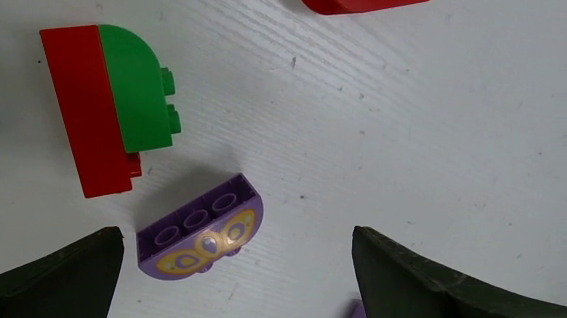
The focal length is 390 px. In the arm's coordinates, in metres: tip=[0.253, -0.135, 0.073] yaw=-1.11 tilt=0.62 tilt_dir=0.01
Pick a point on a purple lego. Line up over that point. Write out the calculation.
Purple lego: at (181, 246)
Spot straight below the gripper: (204, 187)
Gap right in the image ≈ -0.017 m
Gap up in the image ≈ -0.017 m
Image right, in the arm's axes = (cos(yaw), sin(yaw)) = (cos(-1.11), sin(-1.11)) = (0.445, -0.896)
Image up, in the arm's axes = (-sin(yaw), cos(yaw)) = (0.896, 0.445)
Move = gap right × image right + gap up × image up = -0.017 × (0.445, -0.896) + (-0.017) × (0.896, 0.445) = (-0.023, 0.008) m
Target = tip + move = (0.253, -0.135) + (-0.023, 0.008) = (0.230, -0.127) m
Length of the move = √((-0.023)² + 0.008²) = 0.024 m
Lined up to begin with (within 0.02 m)? 0.024 ≥ 0.02, so no
